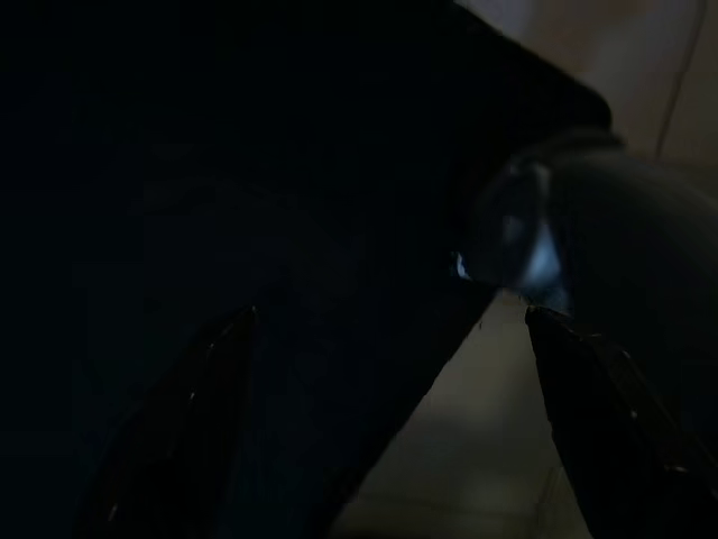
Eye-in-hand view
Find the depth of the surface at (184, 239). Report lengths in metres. 0.588 m
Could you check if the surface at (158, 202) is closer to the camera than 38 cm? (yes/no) no
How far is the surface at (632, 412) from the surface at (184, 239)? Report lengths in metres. 0.587 m
